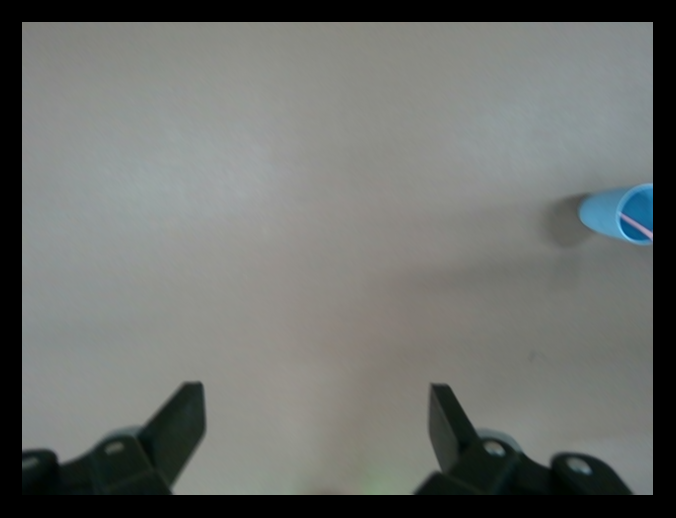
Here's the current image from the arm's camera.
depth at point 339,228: 602 millimetres
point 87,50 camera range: 551 millimetres
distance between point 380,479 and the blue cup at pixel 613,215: 569 millimetres
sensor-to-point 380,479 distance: 684 millimetres
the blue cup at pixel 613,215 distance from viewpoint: 510 millimetres
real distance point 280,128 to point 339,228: 174 millimetres
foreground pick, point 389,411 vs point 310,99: Point 310,99
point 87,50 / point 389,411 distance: 733 millimetres
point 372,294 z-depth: 621 millimetres
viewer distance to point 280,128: 573 millimetres
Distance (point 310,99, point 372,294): 315 millimetres
